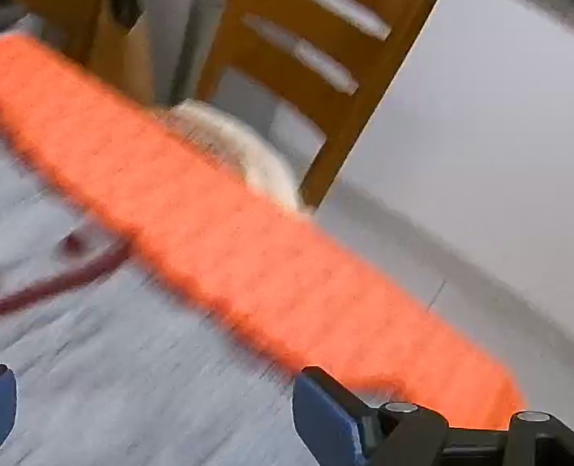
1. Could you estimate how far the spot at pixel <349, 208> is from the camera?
The camera is 1.94 m from the spot at pixel <349, 208>.
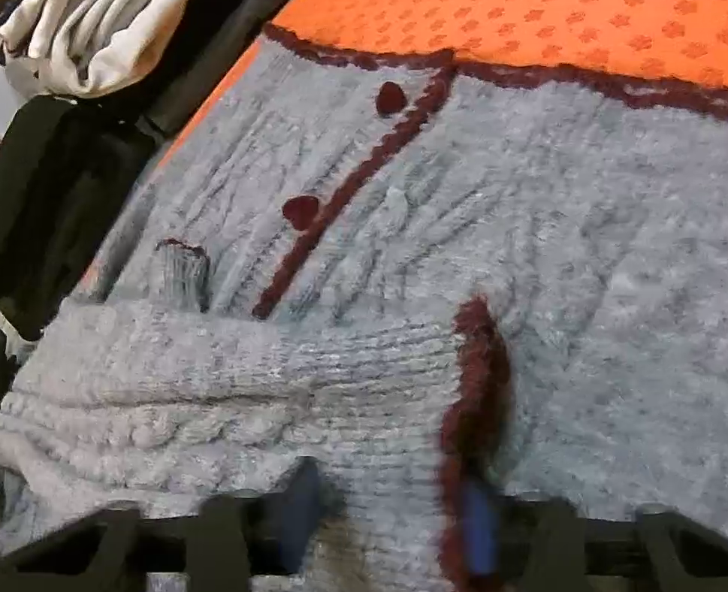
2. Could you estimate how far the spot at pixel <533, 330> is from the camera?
The camera is 0.17 m from the spot at pixel <533, 330>.
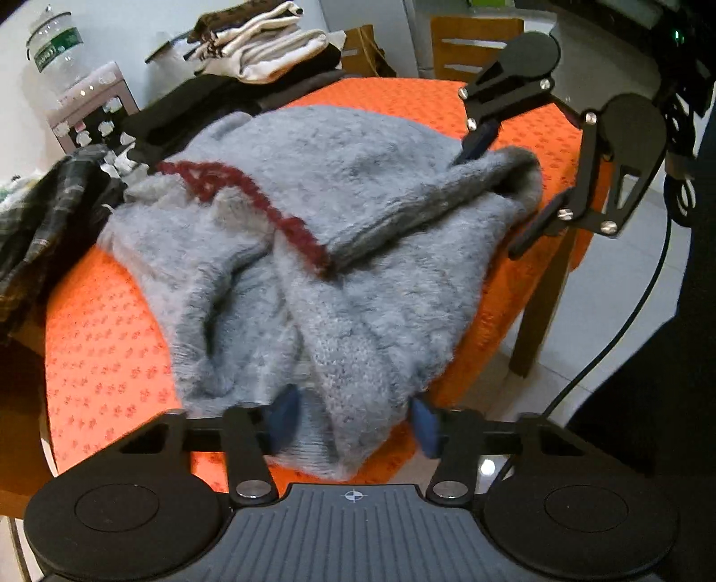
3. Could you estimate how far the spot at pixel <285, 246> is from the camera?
The camera is 0.19 m from the spot at pixel <285, 246>.
